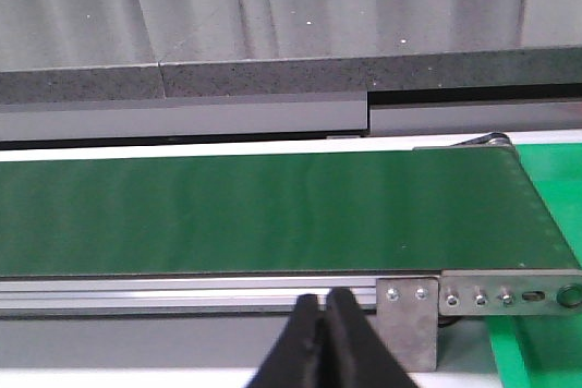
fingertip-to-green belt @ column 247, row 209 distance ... 244mm
